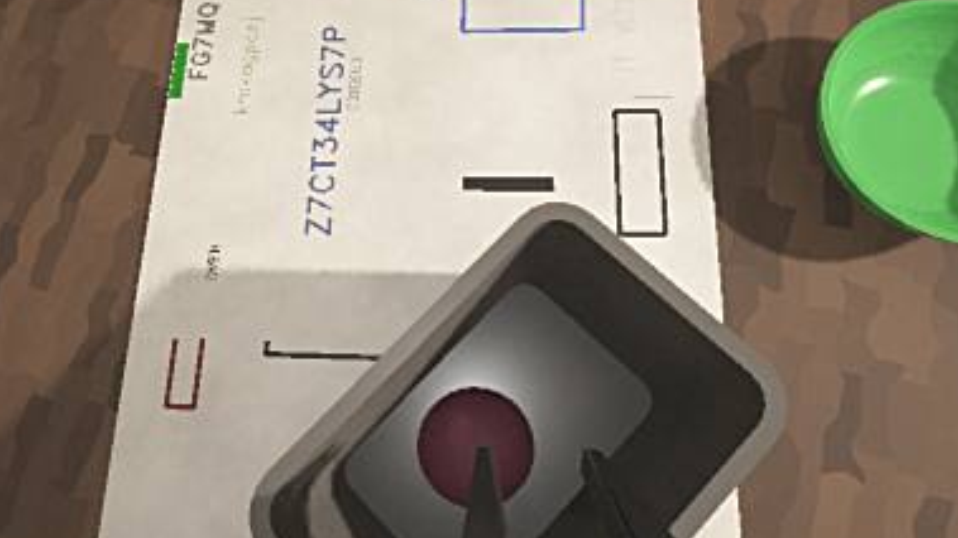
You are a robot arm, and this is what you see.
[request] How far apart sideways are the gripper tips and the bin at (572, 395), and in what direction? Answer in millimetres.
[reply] 30 millimeters to the right or so.
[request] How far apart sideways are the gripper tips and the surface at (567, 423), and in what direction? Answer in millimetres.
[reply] 27 millimeters to the right or so.
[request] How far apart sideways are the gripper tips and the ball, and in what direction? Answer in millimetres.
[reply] 14 millimeters to the left or so.
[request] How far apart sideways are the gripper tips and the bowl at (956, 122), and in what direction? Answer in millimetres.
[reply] 197 millimeters to the right or so.
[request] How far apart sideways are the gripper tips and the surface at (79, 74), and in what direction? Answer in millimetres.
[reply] 204 millimeters to the left or so.
